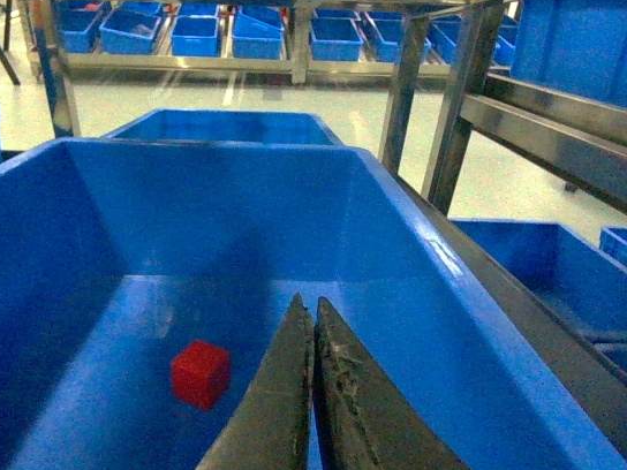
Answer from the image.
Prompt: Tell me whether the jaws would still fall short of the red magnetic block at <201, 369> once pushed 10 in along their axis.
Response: No

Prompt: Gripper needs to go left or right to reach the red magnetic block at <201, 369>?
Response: From what I can see, left.

